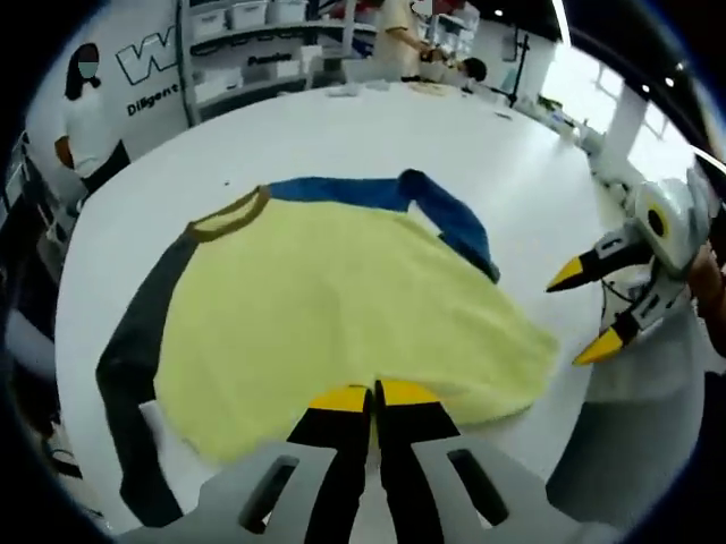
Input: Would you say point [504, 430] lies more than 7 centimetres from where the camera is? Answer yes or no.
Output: yes
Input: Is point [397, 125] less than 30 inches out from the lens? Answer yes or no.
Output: yes
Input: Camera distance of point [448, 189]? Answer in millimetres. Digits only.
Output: 359
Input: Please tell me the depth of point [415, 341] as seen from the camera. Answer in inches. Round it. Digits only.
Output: 8
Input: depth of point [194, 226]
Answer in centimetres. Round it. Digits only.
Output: 26
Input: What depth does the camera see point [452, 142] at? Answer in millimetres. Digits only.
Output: 504
